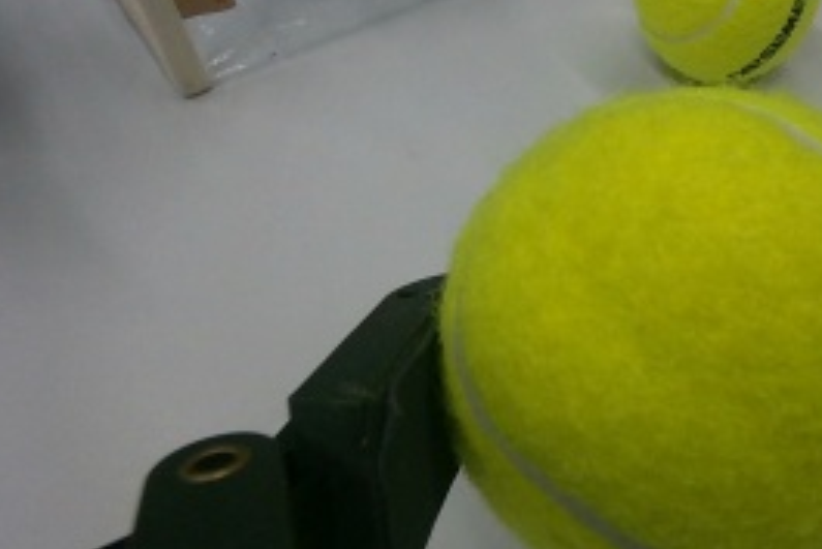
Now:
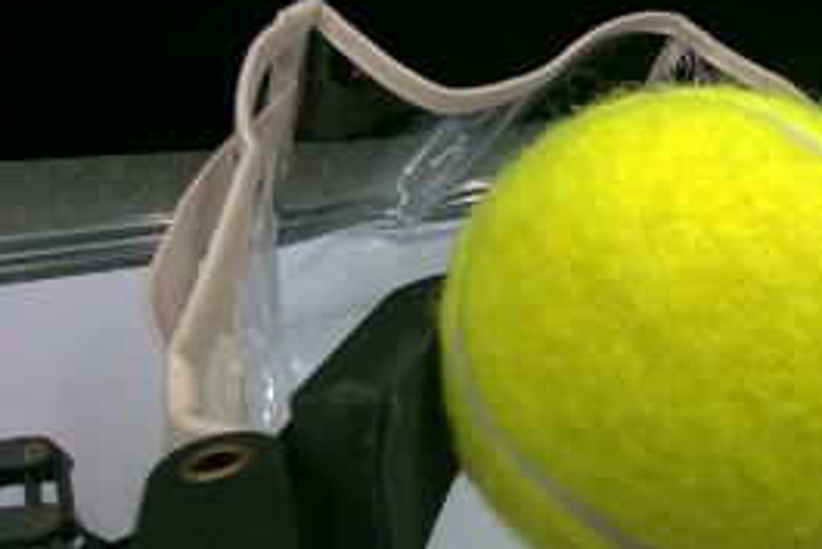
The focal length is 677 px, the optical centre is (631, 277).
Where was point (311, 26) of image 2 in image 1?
out of view
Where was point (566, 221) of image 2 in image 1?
moved
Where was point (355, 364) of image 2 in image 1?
on the gripper
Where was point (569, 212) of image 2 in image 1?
moved
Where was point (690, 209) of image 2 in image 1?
moved
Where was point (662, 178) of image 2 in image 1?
moved
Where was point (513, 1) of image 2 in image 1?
out of view
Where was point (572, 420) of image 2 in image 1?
moved
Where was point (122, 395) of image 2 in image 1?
out of view
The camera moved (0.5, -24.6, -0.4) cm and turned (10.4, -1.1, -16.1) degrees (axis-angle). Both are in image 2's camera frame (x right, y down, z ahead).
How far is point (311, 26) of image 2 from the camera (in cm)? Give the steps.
Match in image 1: out of view, so can't triangulate
Estimated depth: about 25.4 cm
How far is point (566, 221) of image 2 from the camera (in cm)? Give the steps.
Match in image 1: it moved, so can't triangulate
Estimated depth: about 6.7 cm
